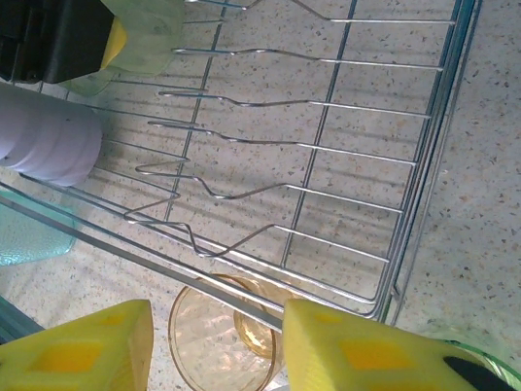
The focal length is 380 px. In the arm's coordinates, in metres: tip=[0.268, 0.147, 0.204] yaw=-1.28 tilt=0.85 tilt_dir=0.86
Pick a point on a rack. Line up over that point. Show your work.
Rack: at (275, 160)
Where the gripper would land: (368, 281)
Error right in the picture: about -0.061 m
Error up in the picture: about 0.093 m
Picture right, in the arm's axes = (cos(yaw), sin(yaw)) = (cos(-1.28), sin(-1.28)) = (0.287, -0.958)
Picture up, in the arm's axes = (-sin(yaw), cos(yaw)) = (0.958, 0.287)
Move = error right * picture right + error up * picture up = -0.061 * (0.287, -0.958) + 0.093 * (0.958, 0.287) = (0.072, 0.085) m
Target = tip + move = (0.268, 0.147) + (0.072, 0.085) = (0.340, 0.232) m
Length of the move = sqrt(0.072^2 + 0.085^2) = 0.111 m
Already lined up (within 0.02 m)? 0.111 >= 0.02, so no
